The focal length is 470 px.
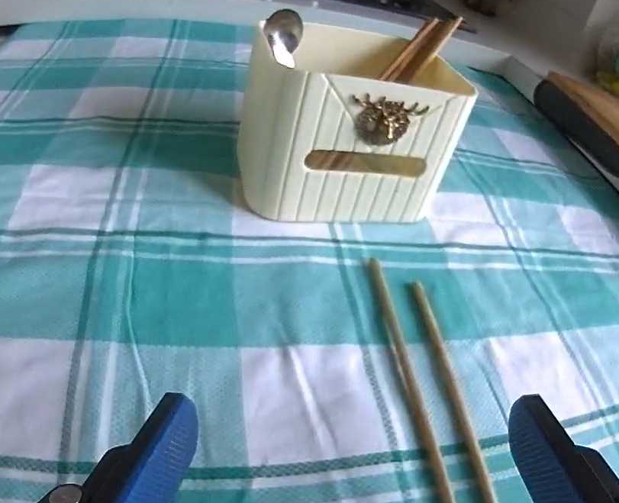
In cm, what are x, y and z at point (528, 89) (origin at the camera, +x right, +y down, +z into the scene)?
(38.2, -29.3, 73.9)

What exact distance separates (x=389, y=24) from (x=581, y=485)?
787mm

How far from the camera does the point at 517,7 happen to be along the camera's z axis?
106.3 cm

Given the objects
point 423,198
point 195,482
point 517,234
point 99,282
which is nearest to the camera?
point 195,482

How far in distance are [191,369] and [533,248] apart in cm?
32.7

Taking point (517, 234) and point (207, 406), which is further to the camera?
point (517, 234)

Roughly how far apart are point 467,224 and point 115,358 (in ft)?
1.047

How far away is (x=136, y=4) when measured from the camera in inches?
24.85

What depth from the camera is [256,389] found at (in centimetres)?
25.4

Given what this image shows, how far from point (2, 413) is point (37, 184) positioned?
0.673 ft

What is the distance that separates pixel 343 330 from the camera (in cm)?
29.7

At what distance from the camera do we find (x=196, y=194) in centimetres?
37.0

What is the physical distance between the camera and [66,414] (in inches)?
8.47

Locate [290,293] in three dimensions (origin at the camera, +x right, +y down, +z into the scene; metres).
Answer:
(-0.013, 0.028, 0.312)

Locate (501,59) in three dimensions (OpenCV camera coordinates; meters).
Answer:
(0.356, -0.369, 0.791)

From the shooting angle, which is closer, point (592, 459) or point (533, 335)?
point (592, 459)

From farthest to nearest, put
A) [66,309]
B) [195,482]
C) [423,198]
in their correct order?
[423,198]
[66,309]
[195,482]

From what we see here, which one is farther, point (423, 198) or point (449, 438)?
point (423, 198)

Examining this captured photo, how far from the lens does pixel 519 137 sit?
0.611 meters

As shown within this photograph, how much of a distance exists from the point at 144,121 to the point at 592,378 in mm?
463

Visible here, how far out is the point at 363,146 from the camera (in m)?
0.331

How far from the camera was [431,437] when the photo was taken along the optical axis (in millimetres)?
243

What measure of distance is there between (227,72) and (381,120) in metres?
0.321
